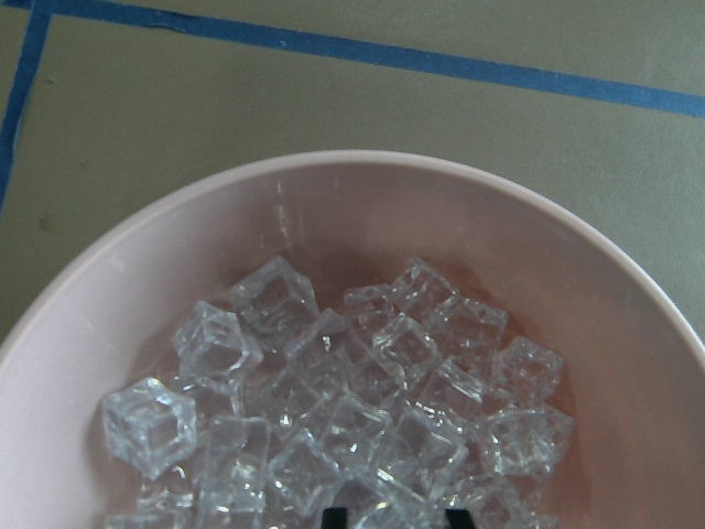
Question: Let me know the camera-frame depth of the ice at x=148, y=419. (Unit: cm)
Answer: 17.0 centimeters

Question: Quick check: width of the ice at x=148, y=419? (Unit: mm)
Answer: 31 millimeters

